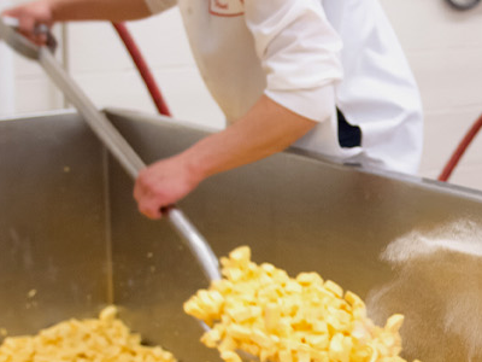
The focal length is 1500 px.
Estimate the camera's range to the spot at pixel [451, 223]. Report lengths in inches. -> 74.3
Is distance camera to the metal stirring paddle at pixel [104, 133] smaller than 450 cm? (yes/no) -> Yes
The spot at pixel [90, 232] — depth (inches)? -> 103.7
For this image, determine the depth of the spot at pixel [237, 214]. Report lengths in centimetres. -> 230.4
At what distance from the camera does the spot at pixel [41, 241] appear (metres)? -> 2.568
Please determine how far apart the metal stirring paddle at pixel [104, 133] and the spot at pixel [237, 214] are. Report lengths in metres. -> 0.264
